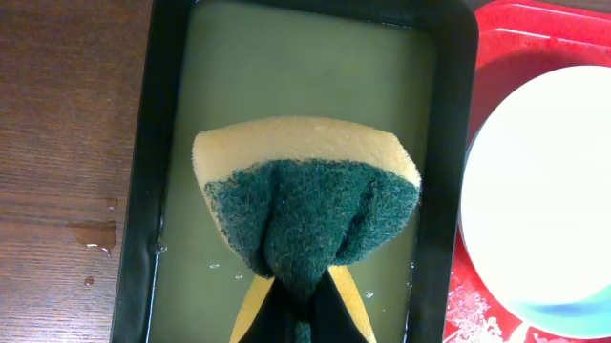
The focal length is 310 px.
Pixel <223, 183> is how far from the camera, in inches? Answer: 2.6
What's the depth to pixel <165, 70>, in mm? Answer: 188
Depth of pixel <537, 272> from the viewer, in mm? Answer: 230
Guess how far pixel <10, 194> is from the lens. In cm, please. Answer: 20.1
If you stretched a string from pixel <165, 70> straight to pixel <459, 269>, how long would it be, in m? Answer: 0.242
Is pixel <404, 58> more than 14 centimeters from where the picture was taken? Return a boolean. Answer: true
